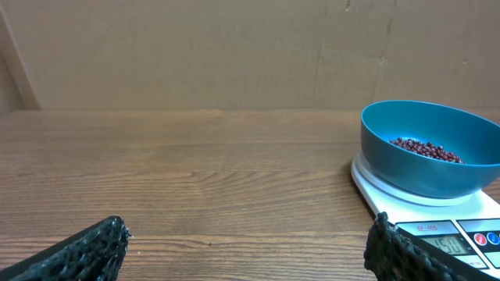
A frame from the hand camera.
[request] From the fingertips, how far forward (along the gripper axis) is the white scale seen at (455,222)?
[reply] around 14.5 centimeters
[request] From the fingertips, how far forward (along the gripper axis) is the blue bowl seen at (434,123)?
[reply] around 27.9 centimeters
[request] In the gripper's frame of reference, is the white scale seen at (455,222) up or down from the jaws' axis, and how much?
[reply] 13.6 centimeters down
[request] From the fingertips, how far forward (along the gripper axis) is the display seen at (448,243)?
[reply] around 12.1 centimeters
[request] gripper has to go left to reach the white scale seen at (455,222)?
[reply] no
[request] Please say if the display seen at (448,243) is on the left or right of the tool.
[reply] right
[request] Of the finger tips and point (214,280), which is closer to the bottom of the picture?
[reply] point (214,280)
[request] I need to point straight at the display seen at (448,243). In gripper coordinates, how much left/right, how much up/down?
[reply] 21.0 centimeters right; 14.2 centimeters down
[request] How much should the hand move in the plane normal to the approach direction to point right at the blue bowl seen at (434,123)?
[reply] 27.5 centimeters right; 7.0 centimeters down
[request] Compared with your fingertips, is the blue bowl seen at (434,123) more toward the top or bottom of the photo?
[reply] top
